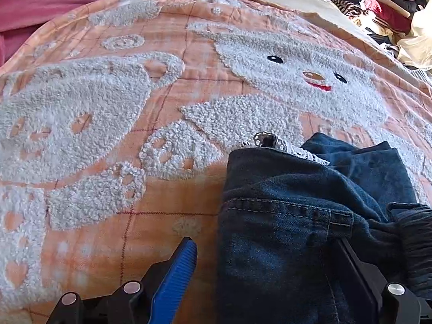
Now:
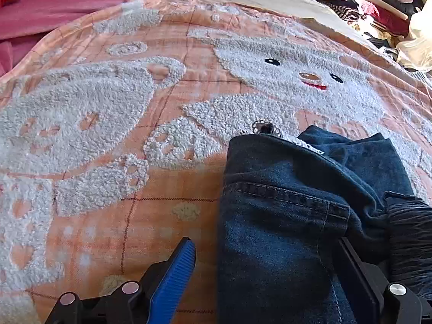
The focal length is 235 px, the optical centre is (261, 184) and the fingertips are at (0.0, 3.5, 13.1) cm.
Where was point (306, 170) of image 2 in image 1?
[310, 182]
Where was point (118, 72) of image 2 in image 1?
[113, 69]
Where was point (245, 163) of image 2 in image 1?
[246, 178]
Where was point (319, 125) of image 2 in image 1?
[324, 131]
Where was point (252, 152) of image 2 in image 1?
[253, 166]
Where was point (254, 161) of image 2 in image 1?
[255, 175]
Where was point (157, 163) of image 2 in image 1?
[155, 173]
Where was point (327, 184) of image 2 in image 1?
[331, 195]
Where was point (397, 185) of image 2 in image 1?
[402, 197]
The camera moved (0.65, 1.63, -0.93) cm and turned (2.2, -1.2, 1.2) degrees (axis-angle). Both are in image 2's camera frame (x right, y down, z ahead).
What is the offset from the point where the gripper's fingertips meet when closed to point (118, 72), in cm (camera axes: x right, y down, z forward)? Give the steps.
In image 1: (113, 69)
Lens distortion: too large to triangulate
Estimated depth ≈ 21.8 cm
Right of the camera ≈ -16.9 cm
Down from the camera ≈ -13.2 cm
Offset = (right, down, depth) - fingertips = (-16.9, -13.2, 21.8) - (0.0, 3.5, 13.1) = (-16.9, -16.7, 8.7) cm
Between the fingers? no
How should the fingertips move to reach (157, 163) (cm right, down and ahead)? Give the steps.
In image 1: (155, 173)
Lens distortion: small
With the camera's turn undone = (155, 173) rotated by (-2.2, 1.2, -1.2) degrees = (161, 184)
Parallax in y = 184 - 163 = 21 px
Pixels from centre = 184 - 184 = 0 px
Depth = (focal length · move down - pixels from centre · move ahead) / parallax = (235 · 1.63 - 0 · (-0.93)) / 21 = (383.05 - 0) / 21 = 383.05 / 21 = 18.2 cm
Right of the camera ≈ -8.6 cm
Down from the camera ≈ -1.7 cm
Offset = (right, down, depth) - fingertips = (-8.6, -1.7, 18.2) - (0.0, 3.5, 13.1) = (-8.6, -5.2, 5.1) cm
Between the fingers? no
